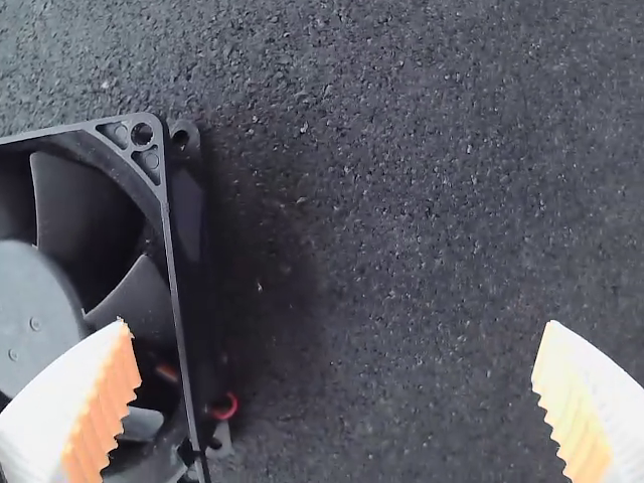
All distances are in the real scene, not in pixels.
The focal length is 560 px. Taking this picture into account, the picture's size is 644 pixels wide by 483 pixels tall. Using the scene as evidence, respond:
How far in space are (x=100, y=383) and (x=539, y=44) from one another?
134 millimetres

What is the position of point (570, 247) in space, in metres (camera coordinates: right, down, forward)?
(0.065, -0.002, 0.138)

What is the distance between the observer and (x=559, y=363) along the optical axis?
0.115 m

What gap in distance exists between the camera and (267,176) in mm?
137

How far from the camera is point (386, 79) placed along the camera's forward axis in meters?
0.132

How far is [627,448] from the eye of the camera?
0.084 meters

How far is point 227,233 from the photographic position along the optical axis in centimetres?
14.0

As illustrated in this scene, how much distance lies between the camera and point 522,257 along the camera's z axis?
0.139m

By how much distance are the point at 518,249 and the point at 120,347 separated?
10.1 cm

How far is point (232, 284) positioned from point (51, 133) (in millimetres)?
63

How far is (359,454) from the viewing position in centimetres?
15.0

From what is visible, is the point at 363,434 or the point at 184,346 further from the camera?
the point at 363,434

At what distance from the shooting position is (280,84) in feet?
0.437

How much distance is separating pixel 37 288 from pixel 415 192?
95 millimetres

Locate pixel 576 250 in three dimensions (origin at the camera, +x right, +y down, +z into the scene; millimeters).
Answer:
(67, -1, 138)

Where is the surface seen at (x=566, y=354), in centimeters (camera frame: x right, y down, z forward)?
(5.3, 2.3, 11.3)

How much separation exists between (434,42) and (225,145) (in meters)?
0.059

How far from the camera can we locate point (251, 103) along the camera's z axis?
0.134m

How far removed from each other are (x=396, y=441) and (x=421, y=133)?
0.278 ft

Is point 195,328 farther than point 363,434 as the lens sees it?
No

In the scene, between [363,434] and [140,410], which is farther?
[363,434]
